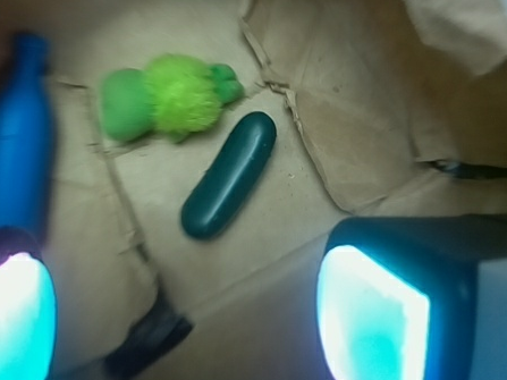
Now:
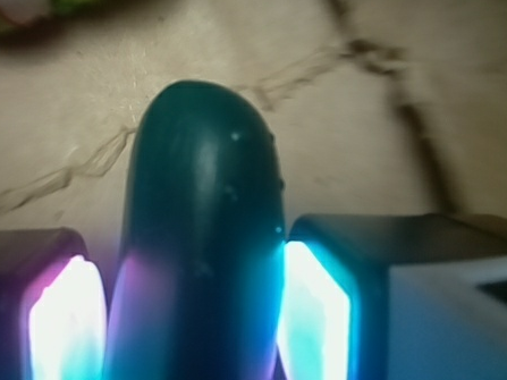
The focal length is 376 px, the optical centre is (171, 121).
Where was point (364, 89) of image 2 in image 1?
[272, 100]
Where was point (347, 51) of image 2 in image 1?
[264, 85]
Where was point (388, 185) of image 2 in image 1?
[282, 141]
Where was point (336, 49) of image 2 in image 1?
[260, 84]
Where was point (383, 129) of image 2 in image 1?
[280, 118]
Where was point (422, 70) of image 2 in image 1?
[297, 92]
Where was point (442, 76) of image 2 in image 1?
[307, 94]
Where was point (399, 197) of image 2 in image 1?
[287, 146]
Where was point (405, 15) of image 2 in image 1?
[291, 68]
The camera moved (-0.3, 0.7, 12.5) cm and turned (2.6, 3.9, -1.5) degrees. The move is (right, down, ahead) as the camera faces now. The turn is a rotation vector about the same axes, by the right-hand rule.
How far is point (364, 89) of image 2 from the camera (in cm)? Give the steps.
In image 1: (272, 100)
Lens distortion: small
Without the rotation = (272, 100) rotated by (-2.6, -3.9, 1.5) degrees = (245, 120)
Shift in x = 245 − 364 = -119 px
Pixels from centre = 245 − 171 = 74 px
Depth = (focal length × move right − pixels from centre × move ahead) / shift = (376 × (-0.3) − 74 × 12.5) / (-119) = (-112.8 − 925) / (-119) = -1037.8 / (-119) = 8.7 cm
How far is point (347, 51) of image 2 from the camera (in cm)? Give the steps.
In image 1: (264, 85)
Lens distortion: small
Without the rotation = (264, 85) rotated by (-2.6, -3.9, 1.5) degrees = (238, 105)
Shift in x = 238 − 347 = -109 px
Pixels from centre = 238 − 171 = 67 px
Depth = (focal length × move right − pixels from centre × move ahead) / shift = (376 × (-0.3) − 67 × 12.5) / (-109) = (-112.8 − 837.5) / (-109) = -950.3 / (-109) = 8.7 cm
